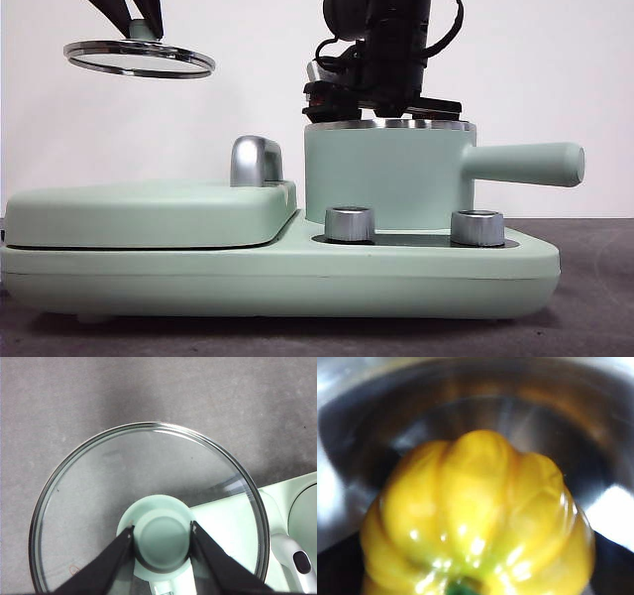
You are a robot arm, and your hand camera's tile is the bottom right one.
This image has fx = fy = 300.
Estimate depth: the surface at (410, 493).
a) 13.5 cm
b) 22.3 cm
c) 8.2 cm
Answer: c
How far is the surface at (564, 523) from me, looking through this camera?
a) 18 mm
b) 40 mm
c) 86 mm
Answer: c
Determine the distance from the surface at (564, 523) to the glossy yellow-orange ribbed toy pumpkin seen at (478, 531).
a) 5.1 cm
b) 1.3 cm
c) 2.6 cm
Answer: c
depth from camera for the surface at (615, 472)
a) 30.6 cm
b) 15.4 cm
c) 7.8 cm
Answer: b
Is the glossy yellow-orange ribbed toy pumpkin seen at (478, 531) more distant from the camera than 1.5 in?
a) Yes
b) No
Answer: a
